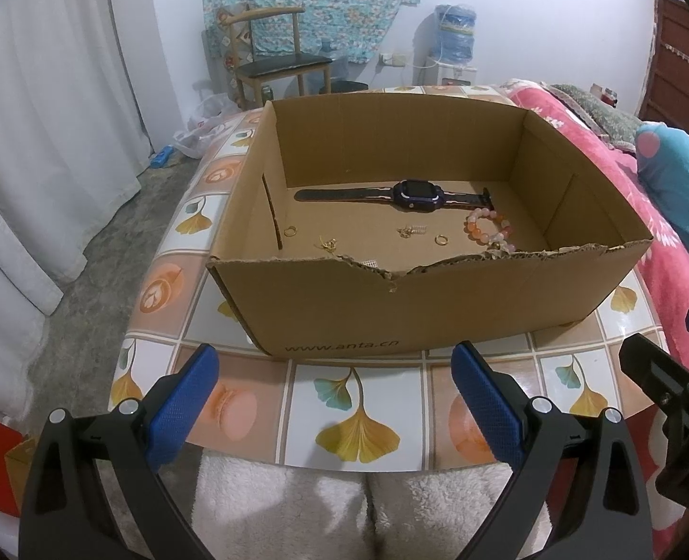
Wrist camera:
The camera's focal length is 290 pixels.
Question: Are the camera and the cardboard box at pixel (429, 305) separated by more than 300 mm? Write 1 for yes and 0 for no.
Answer: 0

